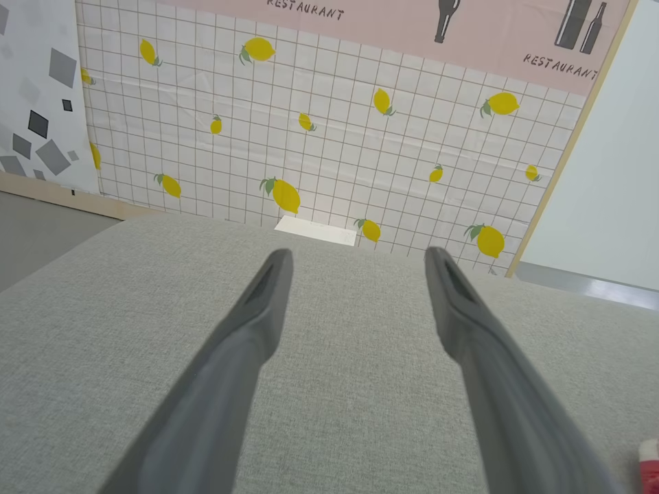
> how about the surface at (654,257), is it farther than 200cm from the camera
No
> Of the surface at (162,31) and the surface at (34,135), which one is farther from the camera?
surface at (34,135)
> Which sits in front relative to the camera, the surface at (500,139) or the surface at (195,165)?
surface at (500,139)
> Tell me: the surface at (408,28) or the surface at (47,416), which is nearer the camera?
surface at (47,416)
